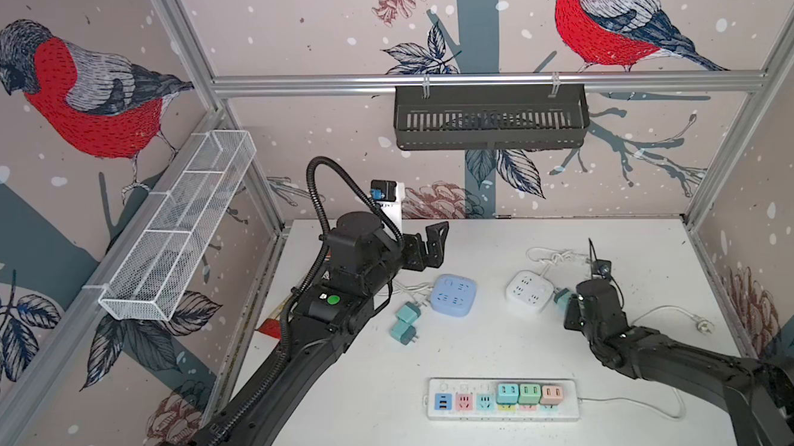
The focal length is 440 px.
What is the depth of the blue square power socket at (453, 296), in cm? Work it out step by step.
Physical size ≈ 10.9 cm
Edge pixels: (431, 292), (475, 299)
Apparent size = √((475 - 431)² + (299 - 292)²) = 45 px
Distance = focal length · physical size / apparent size = 440 · 10.9 / 45 = 106.6 cm
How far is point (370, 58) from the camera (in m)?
0.928
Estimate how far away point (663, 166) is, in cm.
115.0
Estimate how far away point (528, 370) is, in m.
0.952
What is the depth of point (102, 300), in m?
0.636
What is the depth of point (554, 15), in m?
0.875
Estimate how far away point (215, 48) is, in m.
0.909
